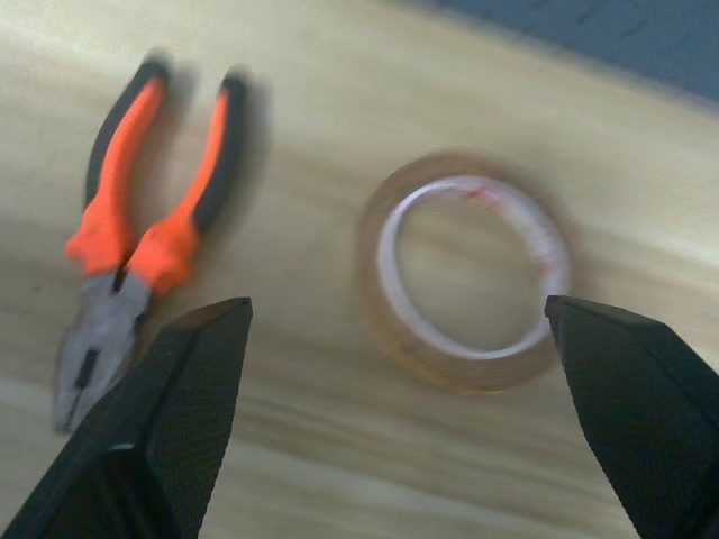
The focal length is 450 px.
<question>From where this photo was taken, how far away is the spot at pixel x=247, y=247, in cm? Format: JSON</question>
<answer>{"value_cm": 16.0}</answer>
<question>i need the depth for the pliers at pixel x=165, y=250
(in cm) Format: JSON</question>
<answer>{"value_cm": 14.2}</answer>
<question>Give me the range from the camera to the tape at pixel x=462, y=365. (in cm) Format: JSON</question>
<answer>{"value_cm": 15.9}</answer>
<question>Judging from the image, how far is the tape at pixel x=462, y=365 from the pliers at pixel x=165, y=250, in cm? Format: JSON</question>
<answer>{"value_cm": 10.9}</answer>
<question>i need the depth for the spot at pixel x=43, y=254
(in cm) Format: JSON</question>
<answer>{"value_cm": 14.8}</answer>
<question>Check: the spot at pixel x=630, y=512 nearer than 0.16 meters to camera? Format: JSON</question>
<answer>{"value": true}</answer>
